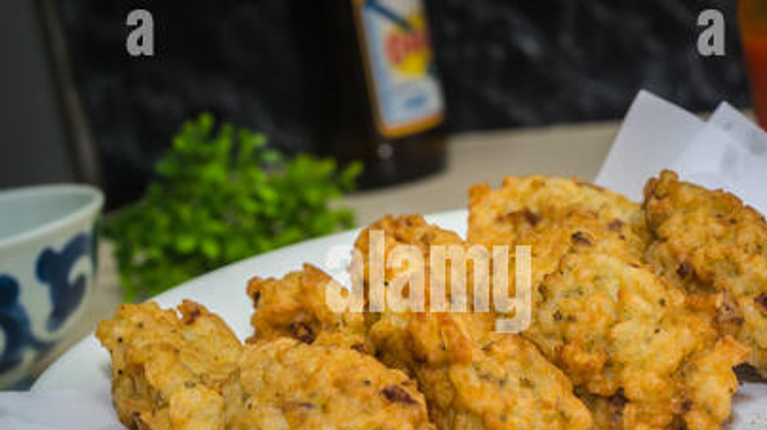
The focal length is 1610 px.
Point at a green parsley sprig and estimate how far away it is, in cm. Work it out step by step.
Position in the image: (221, 206)
Endpoints: (115, 244), (356, 164)
Apparent span = sqrt((356 - 115)**2 + (244 - 164)**2) = 254 px
Real span ~ 9.9 cm
Depth = focal length * real span / apparent span = 1610 * 9.9 / 254 = 62.8 cm
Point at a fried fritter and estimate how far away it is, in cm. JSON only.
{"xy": [482, 387], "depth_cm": 38.9}
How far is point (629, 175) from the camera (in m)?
0.504
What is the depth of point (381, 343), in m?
0.414
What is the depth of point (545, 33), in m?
0.848
